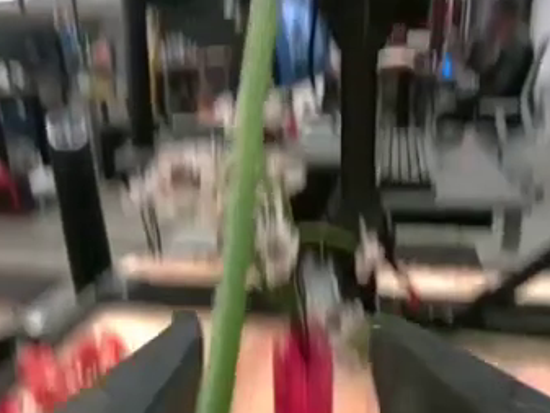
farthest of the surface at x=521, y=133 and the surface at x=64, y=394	the surface at x=521, y=133
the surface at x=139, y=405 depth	2.6 inches
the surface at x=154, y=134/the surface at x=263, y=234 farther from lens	the surface at x=154, y=134
